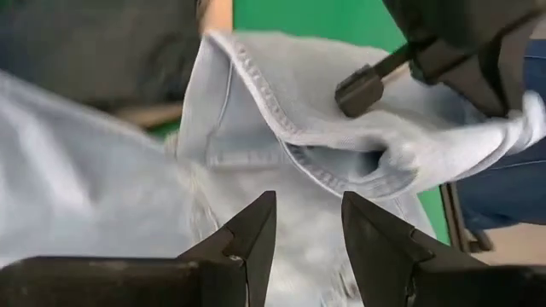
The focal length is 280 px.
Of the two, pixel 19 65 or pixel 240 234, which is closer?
pixel 240 234

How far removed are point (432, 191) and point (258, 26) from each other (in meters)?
0.339

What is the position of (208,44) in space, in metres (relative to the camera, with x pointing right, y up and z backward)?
(-0.039, 0.065, -0.160)

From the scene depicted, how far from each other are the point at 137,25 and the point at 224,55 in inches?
9.39

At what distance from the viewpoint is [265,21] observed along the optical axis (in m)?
0.426

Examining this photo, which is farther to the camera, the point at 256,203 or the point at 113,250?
the point at 113,250

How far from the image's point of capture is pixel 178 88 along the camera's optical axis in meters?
0.319

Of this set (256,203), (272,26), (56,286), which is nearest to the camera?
(56,286)

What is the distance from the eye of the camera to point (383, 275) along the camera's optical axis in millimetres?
68

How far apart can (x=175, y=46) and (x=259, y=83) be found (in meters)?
0.228

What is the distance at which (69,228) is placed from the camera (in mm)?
285

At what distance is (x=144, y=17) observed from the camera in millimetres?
335

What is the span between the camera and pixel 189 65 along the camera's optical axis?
0.331m

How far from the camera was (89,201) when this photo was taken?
29.1 cm

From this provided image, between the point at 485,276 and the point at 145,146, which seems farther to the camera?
the point at 145,146

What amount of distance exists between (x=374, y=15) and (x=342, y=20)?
2.15 inches

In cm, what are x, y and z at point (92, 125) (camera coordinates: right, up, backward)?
(-21.0, 3.5, -31.4)

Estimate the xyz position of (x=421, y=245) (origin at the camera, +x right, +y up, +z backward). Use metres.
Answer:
(0.033, -0.020, -0.062)

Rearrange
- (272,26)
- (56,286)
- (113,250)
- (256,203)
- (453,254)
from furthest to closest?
(272,26) > (113,250) > (256,203) > (453,254) > (56,286)

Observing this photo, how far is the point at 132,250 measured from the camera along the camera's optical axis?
28.9 cm

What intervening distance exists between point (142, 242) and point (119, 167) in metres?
0.087

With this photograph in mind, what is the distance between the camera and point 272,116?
0.519 feet

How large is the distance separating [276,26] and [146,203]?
0.316m
